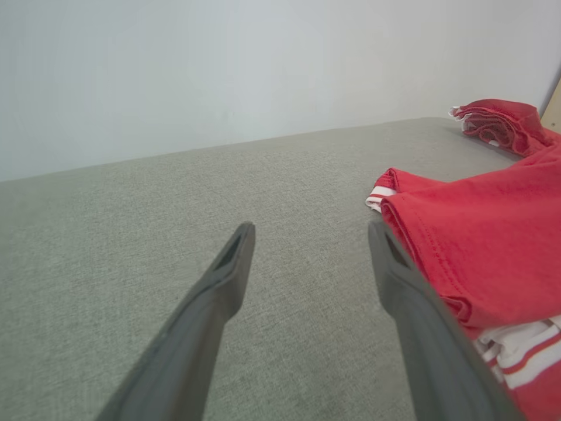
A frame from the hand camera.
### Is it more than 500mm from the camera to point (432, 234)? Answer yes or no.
no

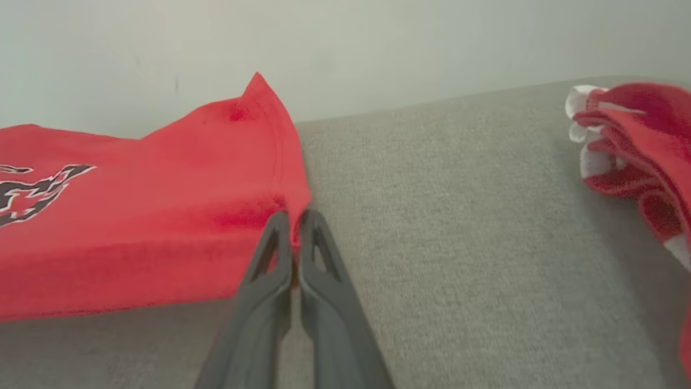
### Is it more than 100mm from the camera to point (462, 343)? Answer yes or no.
yes

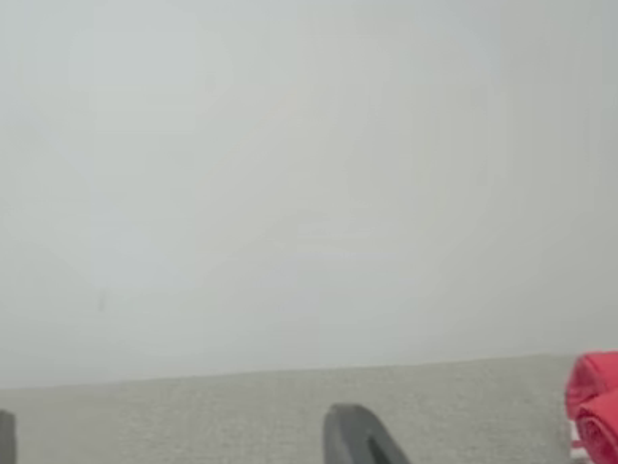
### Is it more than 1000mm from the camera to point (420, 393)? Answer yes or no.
no

